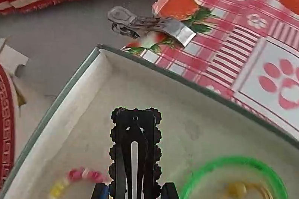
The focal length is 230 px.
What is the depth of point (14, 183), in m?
0.164
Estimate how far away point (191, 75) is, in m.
0.178
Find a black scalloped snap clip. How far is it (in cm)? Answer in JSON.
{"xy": [135, 177], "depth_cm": 12.4}
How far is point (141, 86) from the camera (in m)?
0.176
